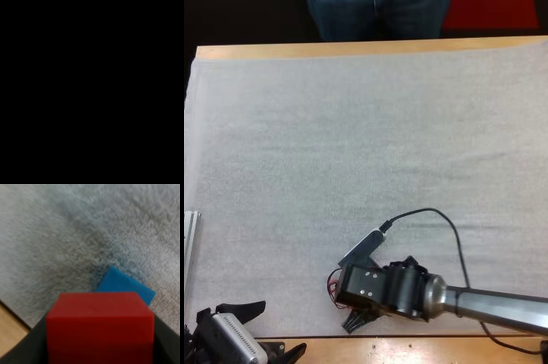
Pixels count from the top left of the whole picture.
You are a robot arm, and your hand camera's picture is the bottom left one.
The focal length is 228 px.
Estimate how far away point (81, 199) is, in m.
0.21
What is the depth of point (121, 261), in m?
0.21
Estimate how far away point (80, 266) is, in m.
0.22
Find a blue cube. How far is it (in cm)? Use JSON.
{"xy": [124, 285], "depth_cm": 17.7}
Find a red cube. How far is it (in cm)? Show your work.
Pixel: (100, 326)
Edges: (46, 328), (153, 328)
Apparent size = 153 − 46 = 107 px
Physical size ≈ 4.2 cm
Distance from the camera = focal length × physical size ÷ apparent size = 228 × 4.2 ÷ 107 = 8.9 cm
